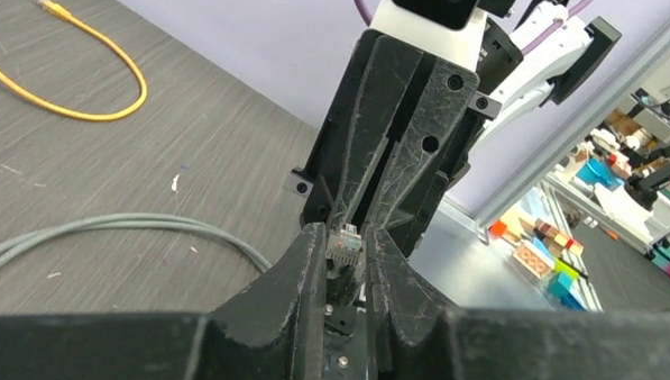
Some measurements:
Question: Depth reading at the surface at (396, 71)? (Unit: mm)
Answer: About 220 mm.

Question: I'd like to know the distance between the surface at (643, 16) and the surface at (249, 123). (Unit: mm)
Answer: About 575 mm.

Question: What's the depth to the surface at (643, 16)? (Unit: mm)
Answer: About 657 mm.

Question: Depth-wise, which is further back, the surface at (249, 123) or the surface at (530, 218)?
Answer: The surface at (530, 218).

Question: Depth ordering question: the surface at (479, 63) in front of the surface at (94, 205) relative to the camera? (yes/no)
Answer: Yes.

Question: What's the distance to the surface at (517, 270) from the camera position? (Unit: mm)
Answer: About 820 mm.

Question: Let me check the distance from the surface at (517, 270) to the surface at (94, 205). (Unit: mm)
Answer: About 660 mm.

